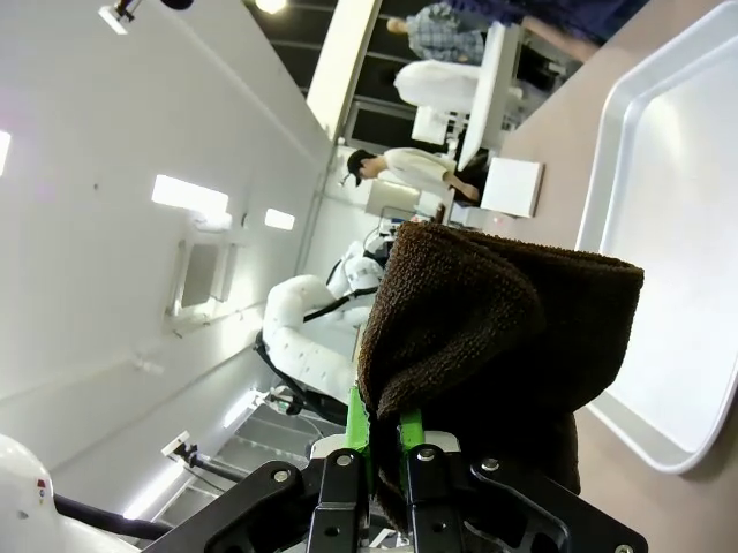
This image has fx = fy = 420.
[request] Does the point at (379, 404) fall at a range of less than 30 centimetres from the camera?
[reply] yes
